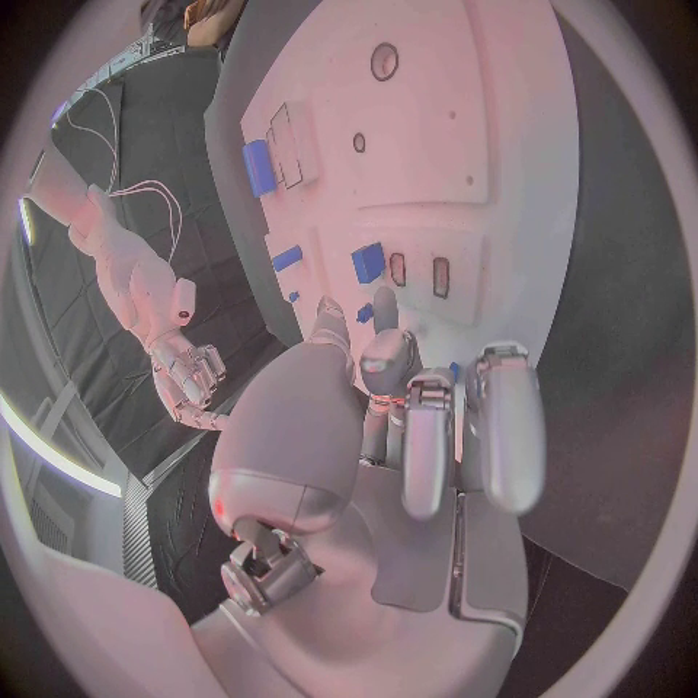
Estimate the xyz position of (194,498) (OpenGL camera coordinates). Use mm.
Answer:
(-842, -626, -732)

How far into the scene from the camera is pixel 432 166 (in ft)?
0.297

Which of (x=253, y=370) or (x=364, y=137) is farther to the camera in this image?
(x=253, y=370)

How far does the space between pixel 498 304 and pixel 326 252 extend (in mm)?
181

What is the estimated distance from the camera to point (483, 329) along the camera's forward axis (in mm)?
122

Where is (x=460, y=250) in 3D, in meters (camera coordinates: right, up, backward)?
(0.067, 0.050, -0.105)

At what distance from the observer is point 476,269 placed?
0.102 m

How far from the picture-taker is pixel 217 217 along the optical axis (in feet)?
2.590

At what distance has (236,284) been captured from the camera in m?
1.020

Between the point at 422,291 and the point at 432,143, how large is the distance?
3.29 inches

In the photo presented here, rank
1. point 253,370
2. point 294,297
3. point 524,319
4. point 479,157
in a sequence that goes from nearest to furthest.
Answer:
1. point 479,157
2. point 524,319
3. point 294,297
4. point 253,370

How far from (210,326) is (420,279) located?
1.205m

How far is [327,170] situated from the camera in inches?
6.02

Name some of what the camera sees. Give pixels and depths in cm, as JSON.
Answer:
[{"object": "blue block", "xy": [368, 263], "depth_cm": 14.2}]

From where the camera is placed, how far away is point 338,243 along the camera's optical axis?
195 mm

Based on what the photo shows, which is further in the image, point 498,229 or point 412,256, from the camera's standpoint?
point 412,256

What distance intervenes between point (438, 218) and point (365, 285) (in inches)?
3.72

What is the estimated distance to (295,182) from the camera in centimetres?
16.4
